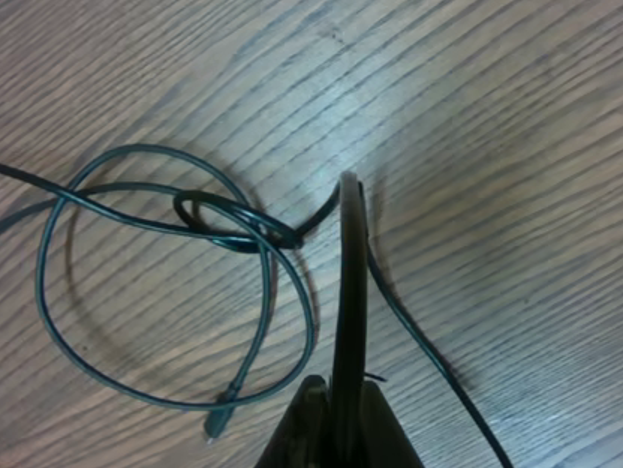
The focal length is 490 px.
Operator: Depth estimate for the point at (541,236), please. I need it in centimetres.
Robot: 24.6
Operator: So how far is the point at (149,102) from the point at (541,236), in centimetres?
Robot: 22.0
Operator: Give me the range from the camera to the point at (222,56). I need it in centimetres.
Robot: 25.6
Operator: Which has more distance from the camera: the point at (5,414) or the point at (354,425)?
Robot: point at (5,414)
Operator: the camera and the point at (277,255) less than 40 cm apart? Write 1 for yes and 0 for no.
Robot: 1
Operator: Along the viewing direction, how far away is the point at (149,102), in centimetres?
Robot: 26.6
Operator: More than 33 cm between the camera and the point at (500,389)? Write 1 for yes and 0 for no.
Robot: 0
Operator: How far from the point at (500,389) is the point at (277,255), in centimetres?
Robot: 14.4
